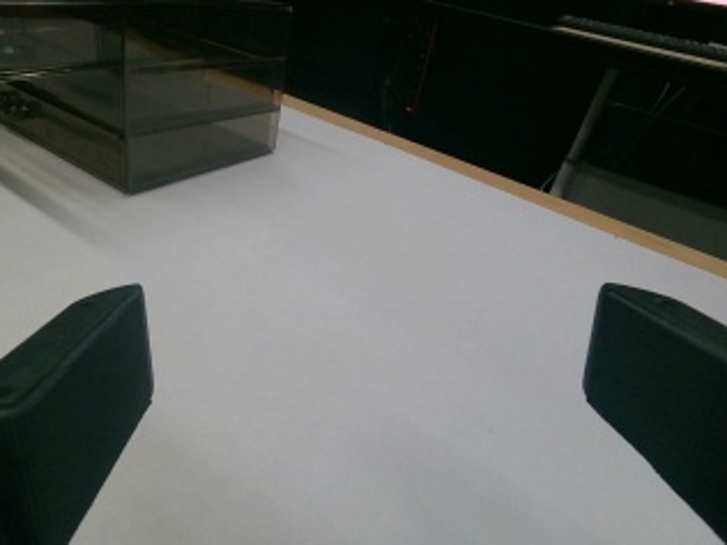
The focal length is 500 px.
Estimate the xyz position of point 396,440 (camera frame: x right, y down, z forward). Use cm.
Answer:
(1.1, 5.8, 17.3)

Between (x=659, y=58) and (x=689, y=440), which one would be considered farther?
(x=659, y=58)

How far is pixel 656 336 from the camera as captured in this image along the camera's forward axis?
8.5 centimetres

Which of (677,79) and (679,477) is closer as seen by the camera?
(679,477)

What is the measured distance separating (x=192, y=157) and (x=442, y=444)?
23.1 cm

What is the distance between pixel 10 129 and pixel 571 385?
0.372 metres

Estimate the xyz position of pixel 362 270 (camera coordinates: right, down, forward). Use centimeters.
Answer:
(-0.1, -0.1, 26.4)

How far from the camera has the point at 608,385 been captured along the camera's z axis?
0.314 feet

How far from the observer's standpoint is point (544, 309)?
10.66 inches

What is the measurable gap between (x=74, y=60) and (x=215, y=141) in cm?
9.2

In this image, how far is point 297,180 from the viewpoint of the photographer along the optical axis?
34.9cm

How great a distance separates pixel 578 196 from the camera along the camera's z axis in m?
1.643

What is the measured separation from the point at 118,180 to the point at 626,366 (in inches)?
10.72

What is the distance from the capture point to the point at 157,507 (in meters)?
0.133

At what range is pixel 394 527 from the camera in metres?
0.146

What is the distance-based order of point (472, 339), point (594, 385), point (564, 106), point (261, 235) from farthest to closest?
point (564, 106)
point (261, 235)
point (472, 339)
point (594, 385)

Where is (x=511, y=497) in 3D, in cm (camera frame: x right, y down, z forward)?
(4.8, 7.3, 16.5)

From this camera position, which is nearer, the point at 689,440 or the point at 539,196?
the point at 689,440

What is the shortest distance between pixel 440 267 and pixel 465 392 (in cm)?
9.7

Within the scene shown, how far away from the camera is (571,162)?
5.210 feet

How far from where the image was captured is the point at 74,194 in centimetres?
26.7

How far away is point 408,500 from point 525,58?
1.858 m

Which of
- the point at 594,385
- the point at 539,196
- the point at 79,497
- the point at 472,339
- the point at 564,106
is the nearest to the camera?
the point at 79,497
